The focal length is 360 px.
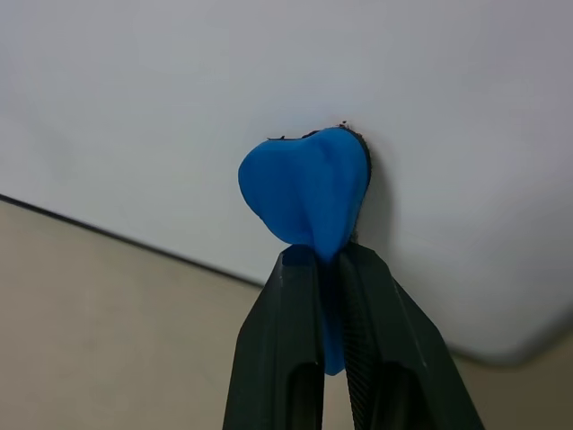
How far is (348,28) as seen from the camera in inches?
3.03

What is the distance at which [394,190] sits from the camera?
0.098 metres

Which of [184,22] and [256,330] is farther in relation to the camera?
[184,22]

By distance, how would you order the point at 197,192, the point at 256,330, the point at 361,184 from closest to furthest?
the point at 256,330
the point at 361,184
the point at 197,192

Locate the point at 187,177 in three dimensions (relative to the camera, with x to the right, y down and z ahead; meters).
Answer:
(-0.033, -0.013, 0.118)

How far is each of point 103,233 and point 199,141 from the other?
0.081 metres

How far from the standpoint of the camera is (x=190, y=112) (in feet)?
0.340

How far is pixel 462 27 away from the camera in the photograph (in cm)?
7.0

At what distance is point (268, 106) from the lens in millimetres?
95

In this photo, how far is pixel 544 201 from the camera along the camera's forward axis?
0.087 metres

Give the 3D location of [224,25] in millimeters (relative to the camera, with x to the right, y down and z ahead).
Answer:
(-15, -46, 85)

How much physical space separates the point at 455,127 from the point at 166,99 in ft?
0.257

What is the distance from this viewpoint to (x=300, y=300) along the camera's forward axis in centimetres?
7.0

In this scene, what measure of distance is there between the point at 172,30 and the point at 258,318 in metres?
0.074

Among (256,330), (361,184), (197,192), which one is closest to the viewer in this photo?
(256,330)

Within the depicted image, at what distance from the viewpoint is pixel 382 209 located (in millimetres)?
103

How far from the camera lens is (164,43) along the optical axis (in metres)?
0.092

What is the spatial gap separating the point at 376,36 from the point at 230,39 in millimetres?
35

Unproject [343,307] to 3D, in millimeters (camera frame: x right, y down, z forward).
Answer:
(13, 21, 82)

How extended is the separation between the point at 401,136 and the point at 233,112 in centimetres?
4.6

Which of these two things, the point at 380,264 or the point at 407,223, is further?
the point at 407,223

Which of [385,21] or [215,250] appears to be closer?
[385,21]
